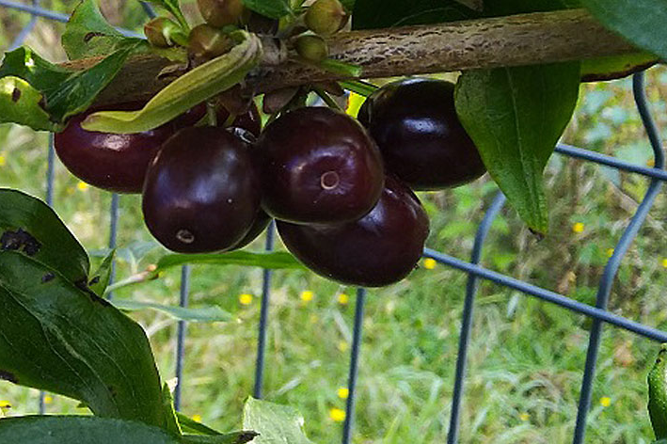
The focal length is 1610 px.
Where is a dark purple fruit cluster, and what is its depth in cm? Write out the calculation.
Location: (293, 177)
Opposite edges: (74, 173), (481, 173)
Span in the image = 481 - 74 = 407 px
True span ≈ 5.8 cm
Depth = focal length × true span / span in the image = 1610 × 5.8 / 407 = 22.9 cm
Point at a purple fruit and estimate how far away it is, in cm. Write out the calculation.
Location: (364, 240)
Opposite edges: (296, 257), (428, 225)
Span in the image = √((428 - 296)² + (257 - 225)²) = 136 px
True span ≈ 2.0 cm
Depth = focal length × true span / span in the image = 1610 × 2.0 / 136 = 23.7 cm
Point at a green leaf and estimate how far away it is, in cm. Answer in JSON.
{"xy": [517, 103], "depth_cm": 23.8}
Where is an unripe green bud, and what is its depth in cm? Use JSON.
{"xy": [219, 4], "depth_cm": 22.4}
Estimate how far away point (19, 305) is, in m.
0.25
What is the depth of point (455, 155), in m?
0.24
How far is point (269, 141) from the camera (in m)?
0.23
